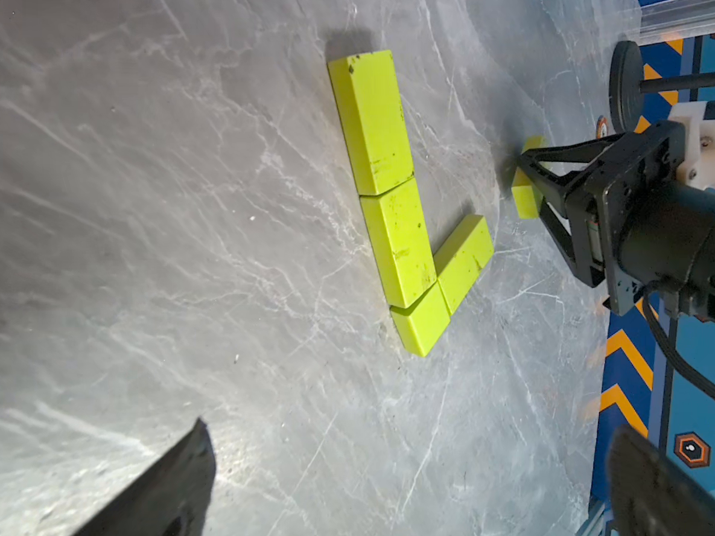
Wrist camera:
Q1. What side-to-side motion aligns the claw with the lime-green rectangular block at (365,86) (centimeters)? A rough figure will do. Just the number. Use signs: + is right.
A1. -2

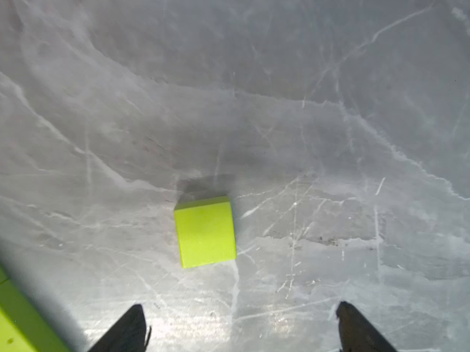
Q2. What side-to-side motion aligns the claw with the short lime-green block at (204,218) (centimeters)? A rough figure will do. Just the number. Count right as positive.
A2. -2

